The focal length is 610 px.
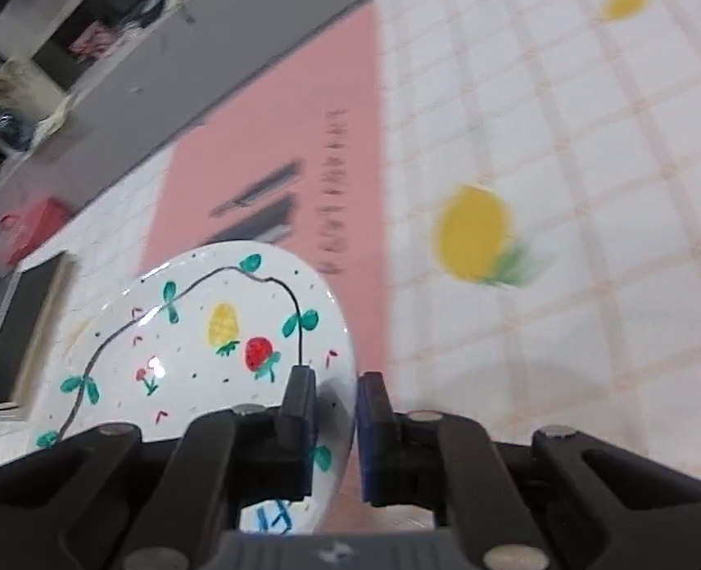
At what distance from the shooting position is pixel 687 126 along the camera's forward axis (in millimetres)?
274

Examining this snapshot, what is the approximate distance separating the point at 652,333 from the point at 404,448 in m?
0.189

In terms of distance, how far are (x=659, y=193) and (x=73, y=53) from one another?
2.098 metres

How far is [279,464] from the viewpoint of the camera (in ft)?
0.316

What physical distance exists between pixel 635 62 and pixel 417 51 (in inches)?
7.58

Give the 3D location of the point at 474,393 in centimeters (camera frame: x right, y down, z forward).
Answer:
(5.9, 5.2, 28.8)

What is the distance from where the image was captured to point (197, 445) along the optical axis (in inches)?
3.41

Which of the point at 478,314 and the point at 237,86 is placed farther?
the point at 237,86

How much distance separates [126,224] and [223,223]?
208mm

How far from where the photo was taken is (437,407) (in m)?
0.298

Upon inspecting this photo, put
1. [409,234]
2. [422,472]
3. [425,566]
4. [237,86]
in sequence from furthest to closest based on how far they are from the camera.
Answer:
[237,86]
[409,234]
[422,472]
[425,566]

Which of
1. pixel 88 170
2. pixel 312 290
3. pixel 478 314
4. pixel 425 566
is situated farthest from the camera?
pixel 88 170

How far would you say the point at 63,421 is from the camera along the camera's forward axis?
0.201 metres

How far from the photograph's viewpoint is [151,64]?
1636 mm

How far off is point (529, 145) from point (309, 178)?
0.609 feet

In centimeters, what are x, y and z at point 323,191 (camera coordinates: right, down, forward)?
(-2.0, -6.9, 44.7)

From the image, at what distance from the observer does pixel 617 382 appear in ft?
0.800

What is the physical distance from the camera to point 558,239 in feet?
0.979

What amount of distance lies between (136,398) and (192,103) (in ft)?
5.588

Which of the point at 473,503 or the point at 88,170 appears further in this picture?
the point at 88,170

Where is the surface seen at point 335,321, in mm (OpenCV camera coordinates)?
(-4, 10, 169)

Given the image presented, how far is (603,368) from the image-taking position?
0.824 feet

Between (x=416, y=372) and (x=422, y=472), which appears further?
(x=416, y=372)
